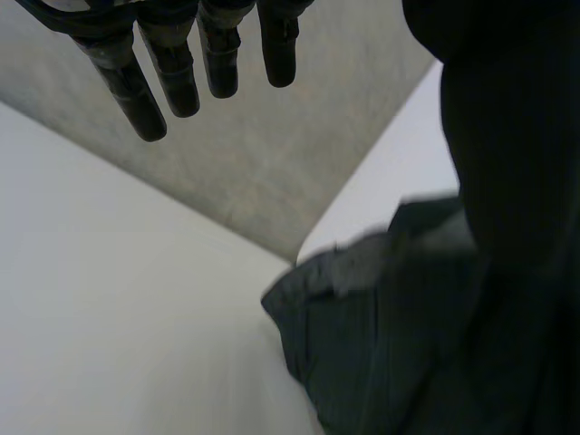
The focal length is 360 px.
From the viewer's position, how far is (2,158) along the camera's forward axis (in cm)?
42.6

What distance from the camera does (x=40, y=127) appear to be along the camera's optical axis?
0.497 metres

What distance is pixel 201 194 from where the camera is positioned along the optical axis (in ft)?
1.903

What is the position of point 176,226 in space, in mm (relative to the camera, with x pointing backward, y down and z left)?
(-527, 8, 170)

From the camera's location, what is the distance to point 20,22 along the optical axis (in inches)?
18.13

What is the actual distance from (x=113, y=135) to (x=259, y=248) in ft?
0.944

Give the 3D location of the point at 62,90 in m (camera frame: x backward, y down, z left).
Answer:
(-0.496, -0.184, 0.321)

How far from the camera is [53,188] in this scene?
17.15 inches

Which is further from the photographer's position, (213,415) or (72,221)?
(72,221)

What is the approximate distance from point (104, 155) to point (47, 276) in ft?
0.838

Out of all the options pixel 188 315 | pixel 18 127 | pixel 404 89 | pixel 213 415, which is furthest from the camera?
pixel 404 89

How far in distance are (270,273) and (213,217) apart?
13.5 cm

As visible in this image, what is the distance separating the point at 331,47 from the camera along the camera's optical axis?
52.6 cm

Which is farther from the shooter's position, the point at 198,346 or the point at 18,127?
the point at 18,127

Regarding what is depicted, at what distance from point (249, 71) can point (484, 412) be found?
496 mm

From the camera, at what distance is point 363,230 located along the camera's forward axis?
1.550 feet

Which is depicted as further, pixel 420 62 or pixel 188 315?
pixel 420 62

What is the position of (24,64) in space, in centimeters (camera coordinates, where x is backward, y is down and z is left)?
(-47.8, -21.1, 36.1)

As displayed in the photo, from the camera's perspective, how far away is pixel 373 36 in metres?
0.529

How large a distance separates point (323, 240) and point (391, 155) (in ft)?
0.547

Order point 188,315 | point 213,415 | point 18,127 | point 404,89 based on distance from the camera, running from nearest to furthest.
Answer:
point 213,415, point 188,315, point 18,127, point 404,89

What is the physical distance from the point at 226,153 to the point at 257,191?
0.265 feet

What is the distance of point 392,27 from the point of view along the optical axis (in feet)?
1.734
